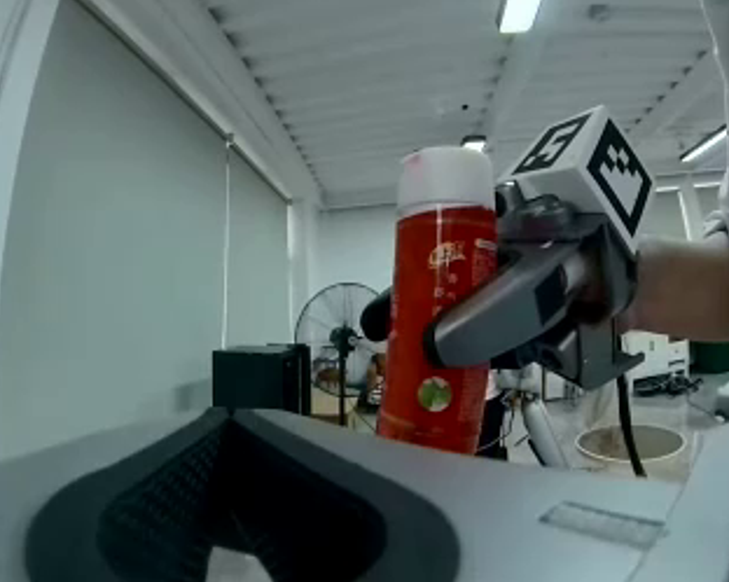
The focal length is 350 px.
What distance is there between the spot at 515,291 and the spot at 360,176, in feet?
15.2 ft.
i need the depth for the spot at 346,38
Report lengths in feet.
6.9 ft.
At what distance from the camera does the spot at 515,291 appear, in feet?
0.6 ft.
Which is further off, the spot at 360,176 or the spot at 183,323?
The spot at 360,176.
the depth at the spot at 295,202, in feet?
14.5 ft.
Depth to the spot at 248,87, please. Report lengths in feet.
7.6 ft.
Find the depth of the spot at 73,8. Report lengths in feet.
2.8 ft.
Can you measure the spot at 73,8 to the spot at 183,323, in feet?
5.8 ft.
